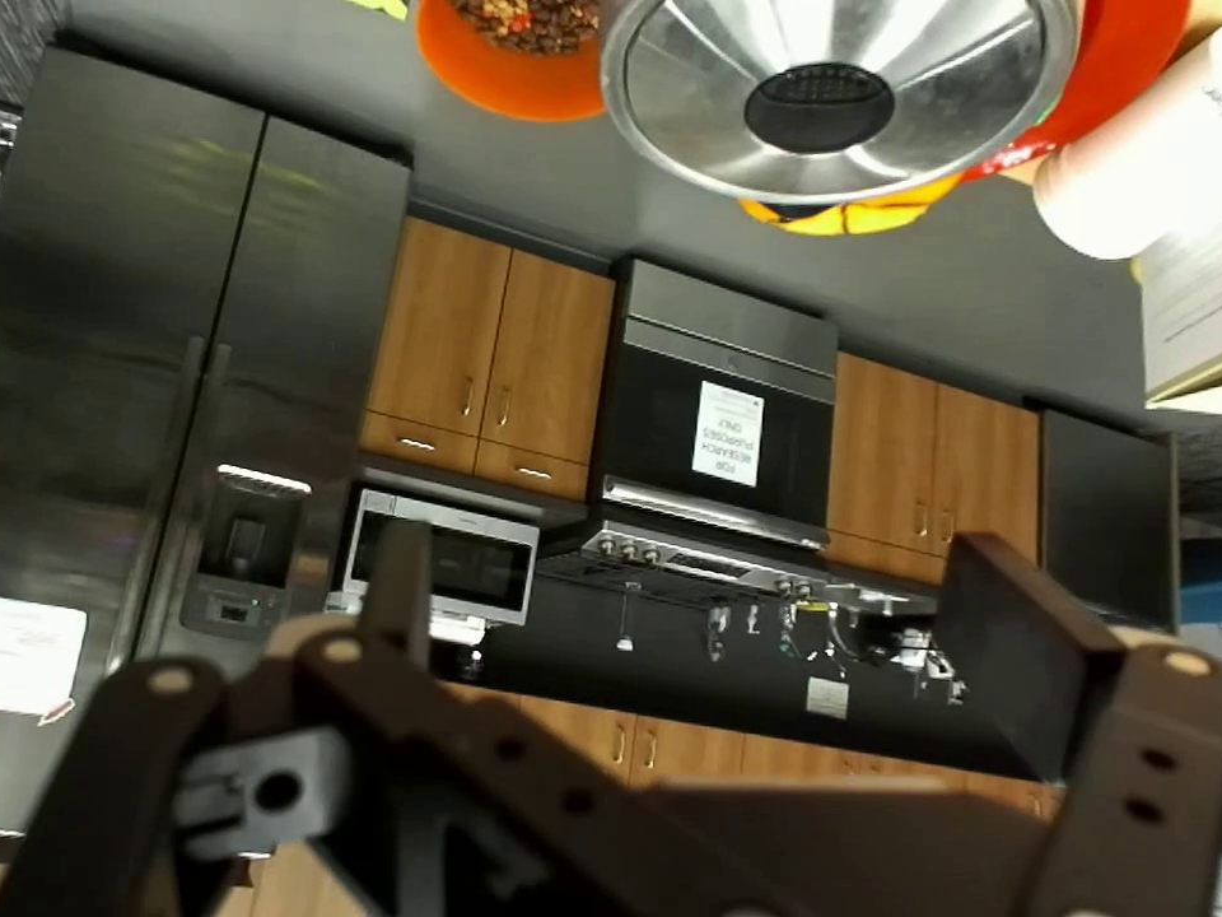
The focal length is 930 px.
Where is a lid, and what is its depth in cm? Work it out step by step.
Position in the image: (796, 99)
Edge pixels: (606, 101), (1054, 101)
Span in pixels = 1054 - 606 = 448 px
Physical span ~ 11.7 cm
Distance from the camera = focal length * physical span / span in pixels = 930 * 11.7 / 448 = 24.3 cm
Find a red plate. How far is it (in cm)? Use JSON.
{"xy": [1129, 46], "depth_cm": 47.9}
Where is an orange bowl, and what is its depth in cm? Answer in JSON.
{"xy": [530, 87], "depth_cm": 54.0}
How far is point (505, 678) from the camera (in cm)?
349.5
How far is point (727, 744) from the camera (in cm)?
362.6
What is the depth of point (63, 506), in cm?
203.5
